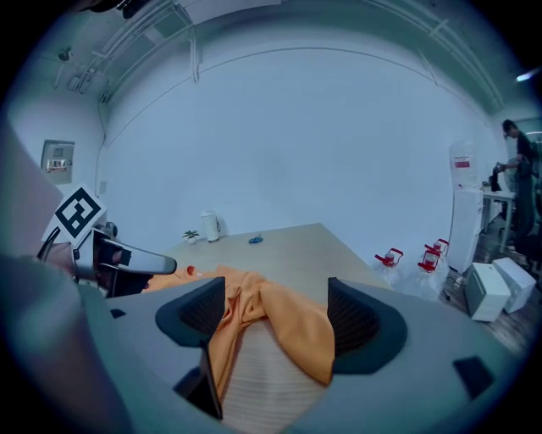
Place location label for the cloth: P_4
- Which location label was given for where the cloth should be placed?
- The cloth should be placed at P_4.
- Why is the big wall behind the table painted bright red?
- It isn't red; it's a pale, whitish-blue wall
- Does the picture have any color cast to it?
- Yes, a cool bluish tint
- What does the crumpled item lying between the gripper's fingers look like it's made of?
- Soft fabric
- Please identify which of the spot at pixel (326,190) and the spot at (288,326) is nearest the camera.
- The spot at (288,326)
